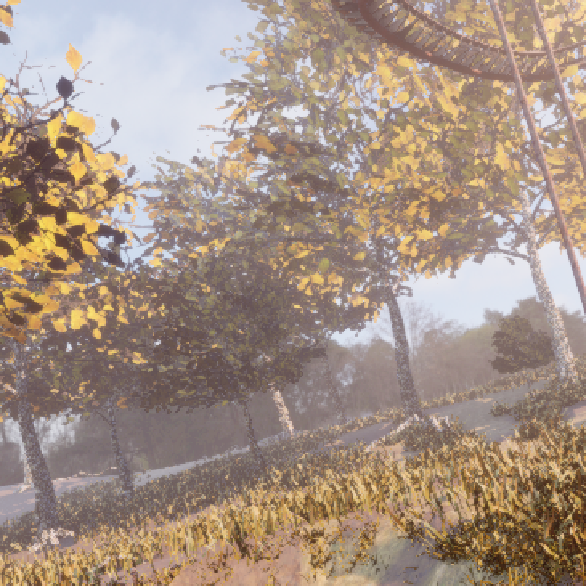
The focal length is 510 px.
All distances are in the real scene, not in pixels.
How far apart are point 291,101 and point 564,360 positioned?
30895 mm

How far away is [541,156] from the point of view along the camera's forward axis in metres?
11.3

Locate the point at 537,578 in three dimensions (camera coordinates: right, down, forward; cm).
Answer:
(464, 544, 862)

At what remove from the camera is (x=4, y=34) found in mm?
29110

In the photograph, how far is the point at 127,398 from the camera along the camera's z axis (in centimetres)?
5548

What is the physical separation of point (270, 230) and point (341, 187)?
28.4ft

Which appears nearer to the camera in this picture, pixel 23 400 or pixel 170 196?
pixel 23 400

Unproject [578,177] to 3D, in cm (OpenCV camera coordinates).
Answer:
(2629, -1054, 4532)

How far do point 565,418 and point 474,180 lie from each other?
20.7 m

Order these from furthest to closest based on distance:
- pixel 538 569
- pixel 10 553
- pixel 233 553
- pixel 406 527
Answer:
pixel 10 553 → pixel 233 553 → pixel 406 527 → pixel 538 569

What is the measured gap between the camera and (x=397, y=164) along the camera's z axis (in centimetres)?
3481

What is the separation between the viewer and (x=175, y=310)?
1714 inches

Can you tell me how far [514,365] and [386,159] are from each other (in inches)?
702

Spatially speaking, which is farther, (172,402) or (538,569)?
(172,402)

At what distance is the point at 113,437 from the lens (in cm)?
5029

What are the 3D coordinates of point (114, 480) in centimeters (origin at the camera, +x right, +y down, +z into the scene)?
(-2229, 2433, 6729)

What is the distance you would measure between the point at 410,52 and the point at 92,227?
16989 millimetres

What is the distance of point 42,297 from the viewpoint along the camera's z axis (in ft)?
93.2

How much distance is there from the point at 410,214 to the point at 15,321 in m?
26.8

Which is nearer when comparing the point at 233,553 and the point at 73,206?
the point at 233,553

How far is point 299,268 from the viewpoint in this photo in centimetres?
5743

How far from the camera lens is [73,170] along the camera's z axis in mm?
21754

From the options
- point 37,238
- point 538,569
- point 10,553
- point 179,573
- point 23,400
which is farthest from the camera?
point 23,400
